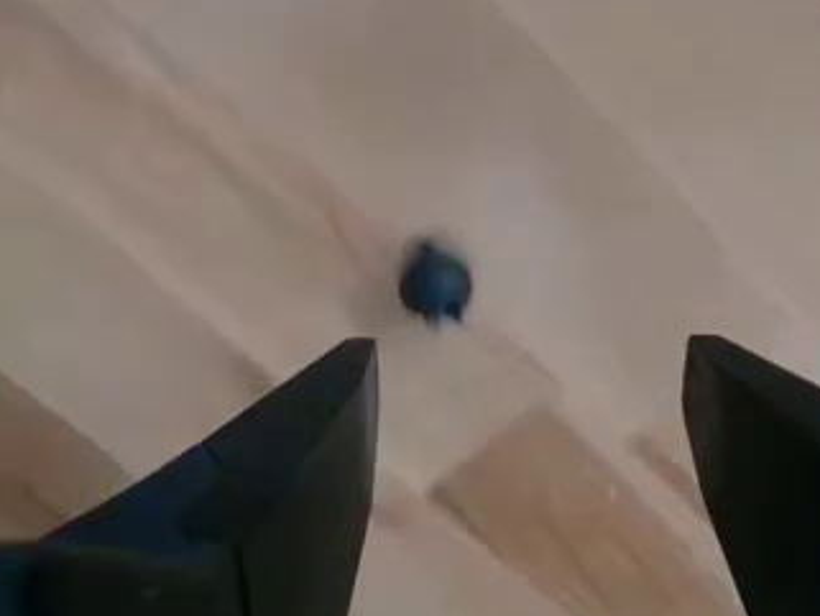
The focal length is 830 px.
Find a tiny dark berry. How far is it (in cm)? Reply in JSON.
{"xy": [435, 282], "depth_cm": 16.6}
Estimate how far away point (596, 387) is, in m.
0.18
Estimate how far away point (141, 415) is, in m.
0.18
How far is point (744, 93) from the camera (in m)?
0.16
